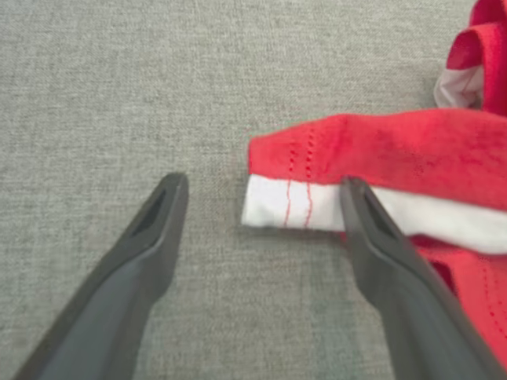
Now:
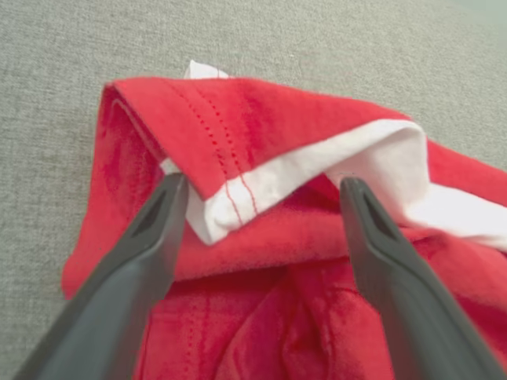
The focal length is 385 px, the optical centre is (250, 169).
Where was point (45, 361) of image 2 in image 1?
on the gripper
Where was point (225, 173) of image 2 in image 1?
moved
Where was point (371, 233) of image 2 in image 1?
on the gripper
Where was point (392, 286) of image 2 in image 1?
on the gripper
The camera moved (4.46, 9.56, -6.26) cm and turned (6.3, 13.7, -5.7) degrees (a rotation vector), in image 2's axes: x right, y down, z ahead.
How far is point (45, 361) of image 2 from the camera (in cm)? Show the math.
Match in image 1: it moves with the camera, so can't triangulate
Depth ≈ 5.9 cm
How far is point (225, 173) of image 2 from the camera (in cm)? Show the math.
Match in image 1: it moved, so can't triangulate
Depth ≈ 11.0 cm
